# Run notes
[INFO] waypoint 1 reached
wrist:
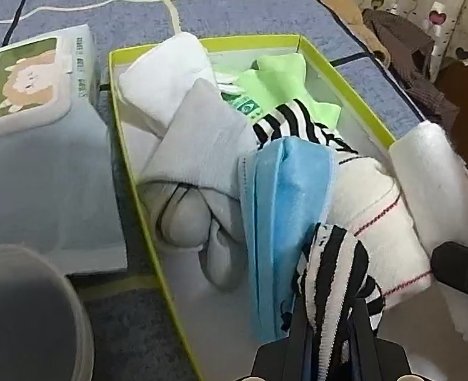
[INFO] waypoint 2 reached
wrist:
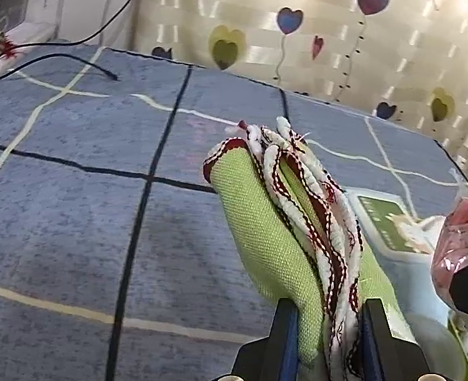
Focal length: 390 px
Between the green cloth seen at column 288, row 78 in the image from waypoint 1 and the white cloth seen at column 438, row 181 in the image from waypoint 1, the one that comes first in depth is the white cloth.
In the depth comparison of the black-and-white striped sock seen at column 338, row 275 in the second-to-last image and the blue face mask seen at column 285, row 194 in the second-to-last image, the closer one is the black-and-white striped sock.
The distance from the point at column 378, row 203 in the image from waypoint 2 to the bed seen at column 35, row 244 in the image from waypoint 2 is 30.7 cm.
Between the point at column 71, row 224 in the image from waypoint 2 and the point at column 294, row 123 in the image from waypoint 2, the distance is 36.0 cm.
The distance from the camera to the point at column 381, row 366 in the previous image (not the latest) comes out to 7.8 cm.
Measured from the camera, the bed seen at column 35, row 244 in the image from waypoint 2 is 28.4 cm away.
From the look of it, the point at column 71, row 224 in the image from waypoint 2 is 31.1 cm from the camera.
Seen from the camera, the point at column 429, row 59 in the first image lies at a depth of 80.2 cm.
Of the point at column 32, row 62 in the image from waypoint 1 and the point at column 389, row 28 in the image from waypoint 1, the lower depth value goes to the point at column 32, row 62 in the image from waypoint 1.
